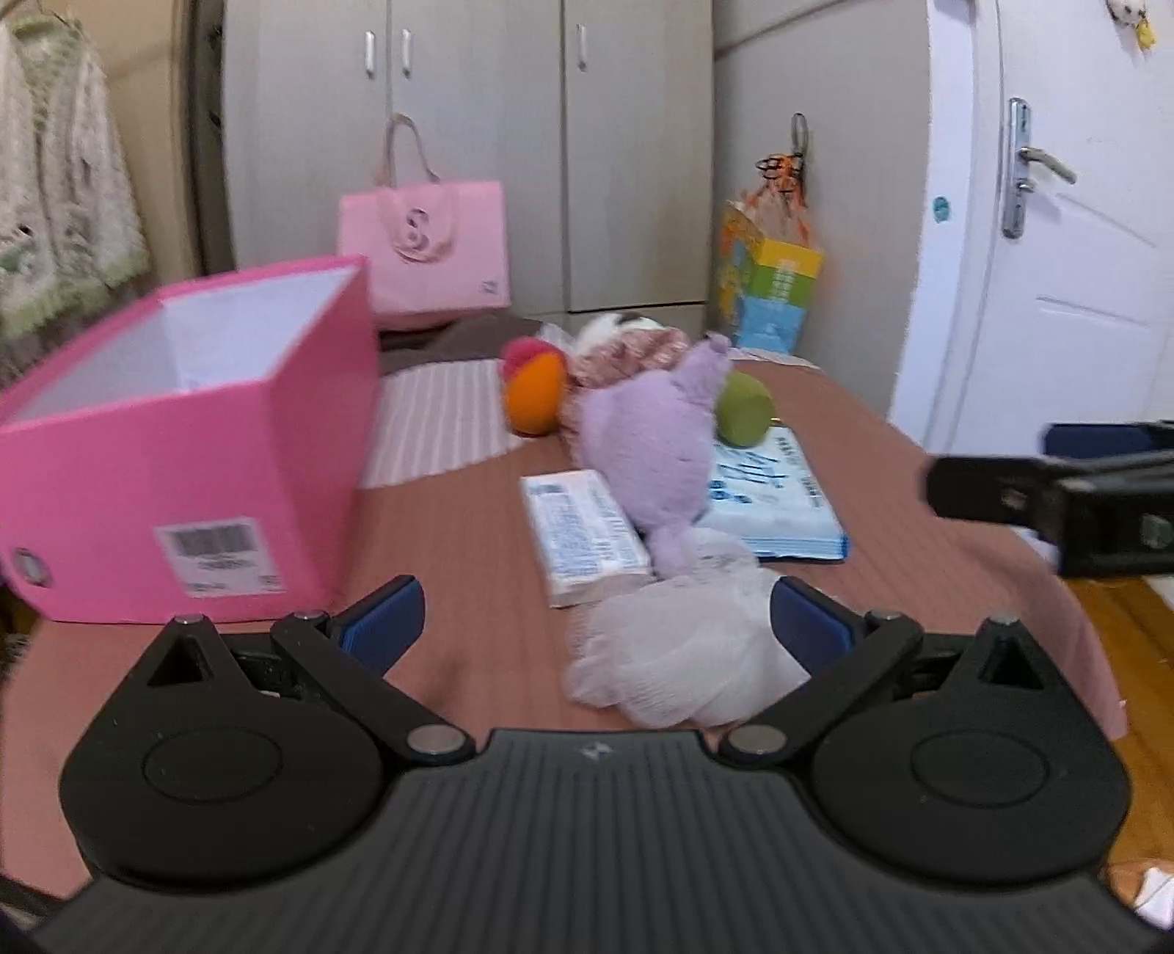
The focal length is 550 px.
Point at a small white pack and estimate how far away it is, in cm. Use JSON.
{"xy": [588, 544], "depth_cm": 22.6}
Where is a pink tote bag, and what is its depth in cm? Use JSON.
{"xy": [430, 240], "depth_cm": 89.8}
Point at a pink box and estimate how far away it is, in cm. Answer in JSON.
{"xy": [181, 459], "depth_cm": 15.5}
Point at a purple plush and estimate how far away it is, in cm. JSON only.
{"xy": [646, 435], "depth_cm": 23.9}
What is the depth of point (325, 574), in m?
0.205
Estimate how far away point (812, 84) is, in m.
0.724
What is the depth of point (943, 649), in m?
0.079
